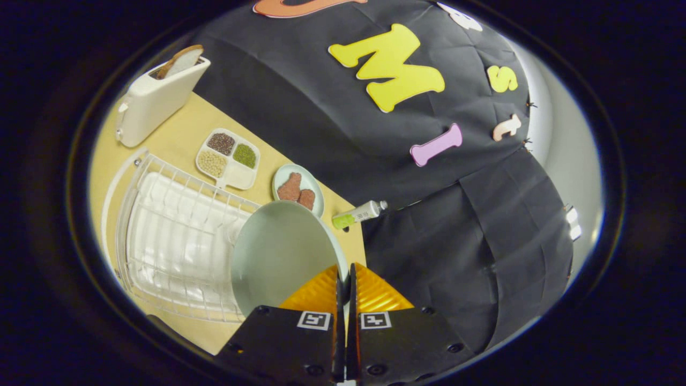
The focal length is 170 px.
pixel (251, 274) depth estimate: 19.0 centimeters
the plate located at (278, 252) depth estimate: 18.9 centimeters
pixel (213, 163) depth estimate: 30.3 centimeters
the tube located at (358, 214) depth estimate: 56.7 centimeters
pixel (276, 282) depth estimate: 17.4 centimeters
pixel (233, 205) depth estimate: 32.5 centimeters
pixel (344, 195) or pixel (326, 96) farther away: pixel (344, 195)
distance from camera to pixel (376, 255): 102.5 centimeters
